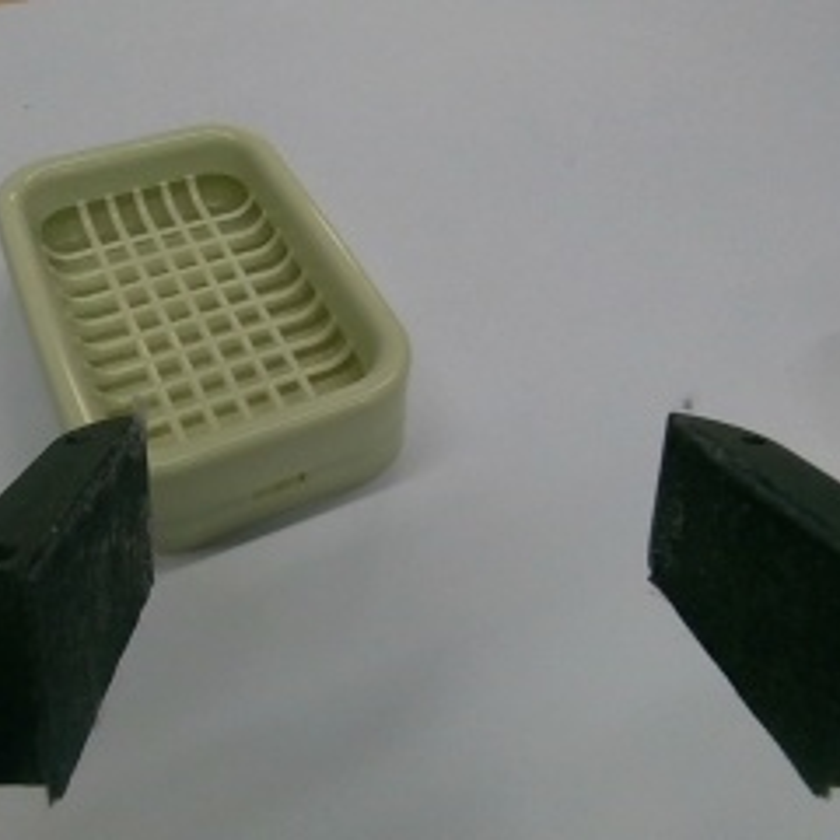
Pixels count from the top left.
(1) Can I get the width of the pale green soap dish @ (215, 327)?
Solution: Around 8.3 cm, I'd say.
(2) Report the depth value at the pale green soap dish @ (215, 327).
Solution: The pale green soap dish @ (215, 327) sits about 21.3 cm away.
